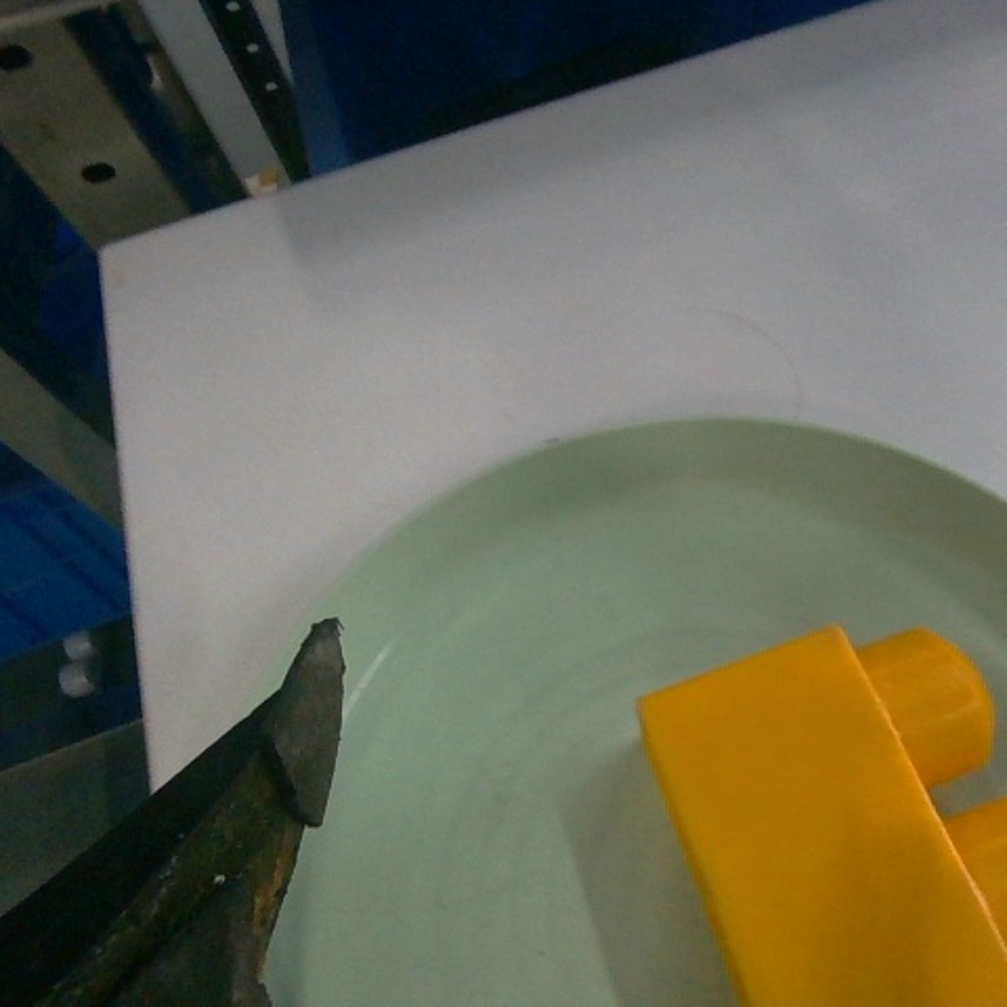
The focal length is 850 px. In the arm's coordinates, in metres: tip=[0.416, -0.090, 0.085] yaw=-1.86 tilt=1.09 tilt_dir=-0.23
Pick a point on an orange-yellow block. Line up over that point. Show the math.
Orange-yellow block: pixel (844, 901)
Going straight down, the gripper lands at: (686, 787)
Error right in the image ≈ 0.021 m
Error up in the image ≈ -0.017 m
Image right, in the arm's axes = (cos(yaw), sin(yaw)) = (cos(-1.86), sin(-1.86)) = (-0.285, -0.958)
Image up, in the arm's axes = (-sin(yaw), cos(yaw)) = (0.958, -0.285)
Move = error right · image right + error up · image up = 0.021 · (-0.285, -0.958) + (-0.017) · (0.958, -0.285) = (-0.022, -0.015) m
Target = tip + move = (0.416, -0.090) + (-0.022, -0.015) = (0.394, -0.105) m
Length of the move = √((-0.022)² + (-0.015)²) = 0.027 m
Lined up before the move (within 0.02 m)? 0.027 ≥ 0.02, so no
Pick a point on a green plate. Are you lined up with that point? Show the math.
Green plate: pixel (494, 861)
Going straight down, the gripper lands at: (686, 787)
Error right in the image ≈ -0.038 m
Error up in the image ≈ -0.004 m
Image right, in the arm's axes = (cos(yaw), sin(yaw)) = (cos(-1.86), sin(-1.86)) = (-0.285, -0.958)
Image up, in the arm's axes = (-sin(yaw), cos(yaw)) = (0.958, -0.285)
Move = error right · image right + error up · image up = -0.038 · (-0.285, -0.958) + (-0.004) · (0.958, -0.285) = (0.007, 0.038) m
Target = tip + move = (0.416, -0.090) + (0.007, 0.038) = (0.423, -0.052) m
Length of the move = √(0.007² + 0.038²) = 0.039 m
Lined up (within 0.02 m)? 0.039 ≥ 0.02, so no
